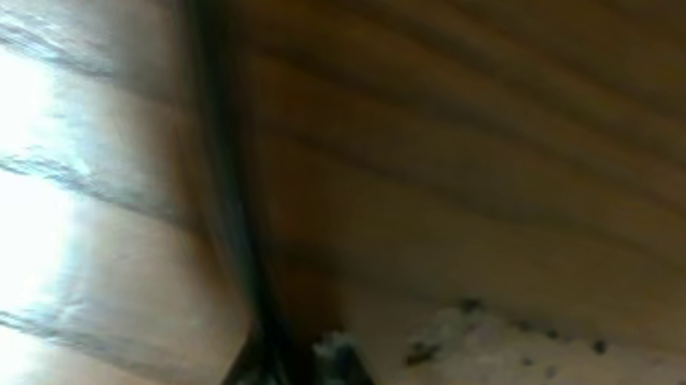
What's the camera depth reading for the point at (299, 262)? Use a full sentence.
The camera is separated from the point at (299, 262) by 0.088 metres.
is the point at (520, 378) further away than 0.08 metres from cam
Yes.
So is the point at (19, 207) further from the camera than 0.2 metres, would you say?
No.
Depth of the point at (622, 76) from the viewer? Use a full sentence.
The distance between the lens and the point at (622, 76) is 0.081 metres.
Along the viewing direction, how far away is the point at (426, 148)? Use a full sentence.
The estimated depth of the point at (426, 148) from the camera is 0.082 metres.
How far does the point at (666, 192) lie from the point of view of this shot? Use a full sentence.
The z-distance from the camera to the point at (666, 192) is 0.094 metres.
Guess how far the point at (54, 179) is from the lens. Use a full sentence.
The point at (54, 179) lies at roughly 0.074 metres from the camera.
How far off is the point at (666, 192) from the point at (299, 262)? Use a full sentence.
The distance from the point at (299, 262) to the point at (666, 192) is 0.056 metres.
